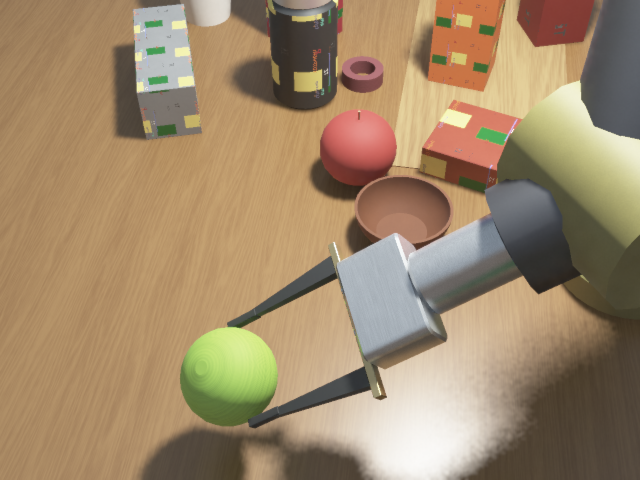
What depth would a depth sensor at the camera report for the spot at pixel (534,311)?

29.3 inches

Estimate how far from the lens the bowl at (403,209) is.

32.8 inches

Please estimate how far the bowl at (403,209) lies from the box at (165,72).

12.5 inches

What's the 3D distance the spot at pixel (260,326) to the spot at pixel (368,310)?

8.5 inches

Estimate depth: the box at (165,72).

35.5 inches

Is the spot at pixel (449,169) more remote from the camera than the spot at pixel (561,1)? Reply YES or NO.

NO

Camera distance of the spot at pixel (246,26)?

43.1 inches

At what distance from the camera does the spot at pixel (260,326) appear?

28.9 inches

